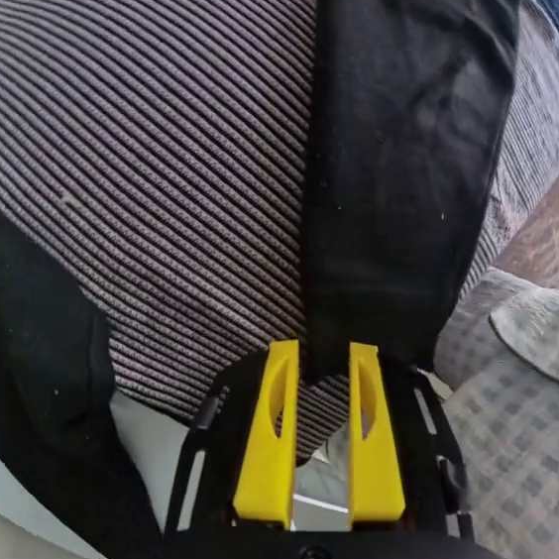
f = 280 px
Query: Say the depth of the spot at pixel 399,288. Say it as you would aloud.
Result: Eighteen centimetres
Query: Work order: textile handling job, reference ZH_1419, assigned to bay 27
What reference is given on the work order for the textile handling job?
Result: Reference ZH_1419
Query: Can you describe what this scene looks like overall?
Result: A gripper is held close to some fabric, with a ribbed, striped piece filling much of the view and plain black lengths of cloth on either side of it. More pale, patterned fabric shows at the right, and a smooth whitish surface is visible at the lower left.
Query: what depth is the spot at pixel 148,433 at
Say it as you would aloud.
Result: Seventeen centimetres
Query: Say the depth of the spot at pixel 376,278. Say it as you would aloud.
Result: Eighteen centimetres
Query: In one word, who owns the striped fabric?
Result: Unknown
Query: Distance of the spot at pixel 343,335 relative to the spot seen at 134,158? Say it as you would aloud.
Result: Seventeen centimetres
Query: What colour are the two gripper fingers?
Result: The gripper fingers are yellow.
